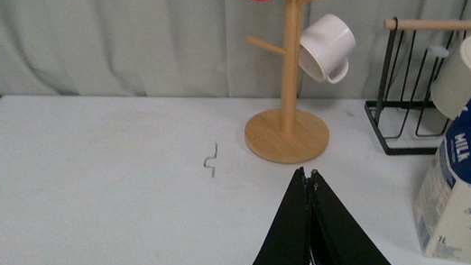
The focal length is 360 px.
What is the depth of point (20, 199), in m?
0.436
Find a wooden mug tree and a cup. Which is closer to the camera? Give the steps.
Wooden mug tree: pixel (286, 133), depth ≈ 53.0 cm
Cup: pixel (327, 41), depth ≈ 47.3 cm
Comparison: 47.3 < 53.0
Closer: cup
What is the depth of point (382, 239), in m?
0.396
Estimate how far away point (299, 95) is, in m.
0.641
